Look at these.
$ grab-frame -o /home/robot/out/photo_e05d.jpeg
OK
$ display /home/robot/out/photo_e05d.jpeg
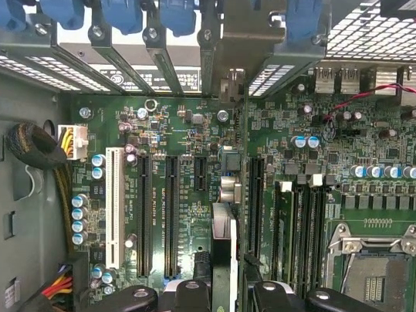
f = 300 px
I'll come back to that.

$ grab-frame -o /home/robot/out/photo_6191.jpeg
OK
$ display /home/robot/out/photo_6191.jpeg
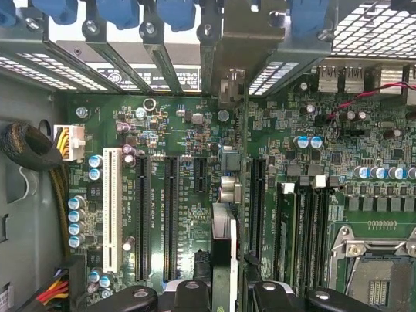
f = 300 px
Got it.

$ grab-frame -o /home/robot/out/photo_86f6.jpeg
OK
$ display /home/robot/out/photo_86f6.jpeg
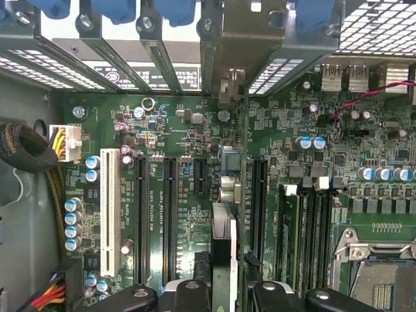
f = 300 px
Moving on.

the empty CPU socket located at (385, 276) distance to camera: 21.6 cm
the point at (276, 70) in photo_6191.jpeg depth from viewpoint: 13.8 cm
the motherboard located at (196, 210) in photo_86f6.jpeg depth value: 21.4 cm
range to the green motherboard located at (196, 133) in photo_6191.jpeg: 21.8 cm
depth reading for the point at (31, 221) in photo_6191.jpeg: 18.5 cm
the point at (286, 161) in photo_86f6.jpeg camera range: 21.4 cm
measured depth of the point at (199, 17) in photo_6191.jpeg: 10.6 cm
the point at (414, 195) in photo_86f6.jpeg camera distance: 21.5 cm
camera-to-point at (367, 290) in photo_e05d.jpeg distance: 22.8 cm
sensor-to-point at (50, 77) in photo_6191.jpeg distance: 16.7 cm
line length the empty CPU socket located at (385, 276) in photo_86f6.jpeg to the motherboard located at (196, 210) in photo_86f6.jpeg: 14.7 cm
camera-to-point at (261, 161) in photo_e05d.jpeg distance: 22.3 cm
